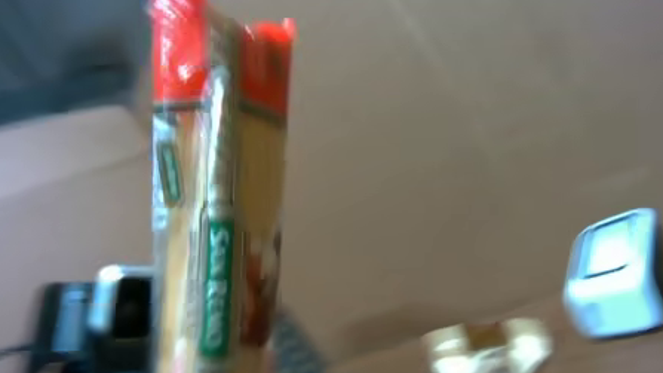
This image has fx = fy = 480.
Which of the pasta packet and the scanner is the camera farther from?

the scanner

Planning a pinch grasp: is the scanner narrower than the 210 millimetres finger gap?

yep

What distance is there between the scanner at pixel (616, 274) and the pasta packet at pixel (215, 225)?

approx. 422 millimetres

